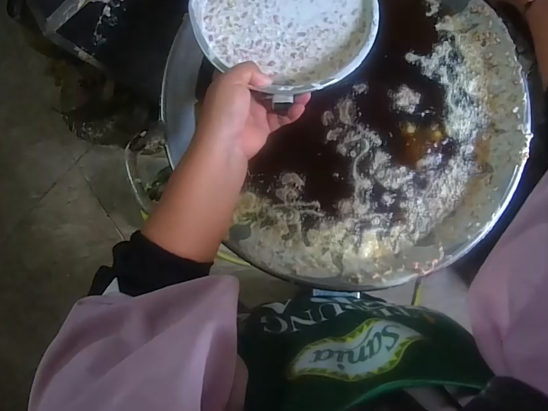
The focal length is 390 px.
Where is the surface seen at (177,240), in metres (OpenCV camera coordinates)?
(-0.086, 0.031, 0.335)

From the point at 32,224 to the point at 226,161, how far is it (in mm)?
1474

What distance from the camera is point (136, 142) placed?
0.448 m

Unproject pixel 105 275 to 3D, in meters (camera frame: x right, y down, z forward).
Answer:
(-0.156, 0.065, 0.331)

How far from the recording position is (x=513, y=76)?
0.449 meters

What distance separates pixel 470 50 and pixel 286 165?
1.040 feet

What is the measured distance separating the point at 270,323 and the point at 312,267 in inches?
6.28

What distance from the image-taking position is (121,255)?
0.336 meters

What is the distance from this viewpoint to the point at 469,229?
0.461 meters

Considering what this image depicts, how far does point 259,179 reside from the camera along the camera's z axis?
0.511 meters

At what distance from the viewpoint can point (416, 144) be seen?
0.494 meters

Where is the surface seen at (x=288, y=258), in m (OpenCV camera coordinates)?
(0.018, 0.067, 0.491)

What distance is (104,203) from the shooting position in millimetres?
1333

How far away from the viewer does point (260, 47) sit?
0.388 m

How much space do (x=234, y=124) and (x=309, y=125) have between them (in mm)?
187

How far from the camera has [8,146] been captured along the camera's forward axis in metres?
1.457

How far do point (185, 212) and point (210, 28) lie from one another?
203 mm

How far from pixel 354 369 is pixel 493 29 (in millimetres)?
490
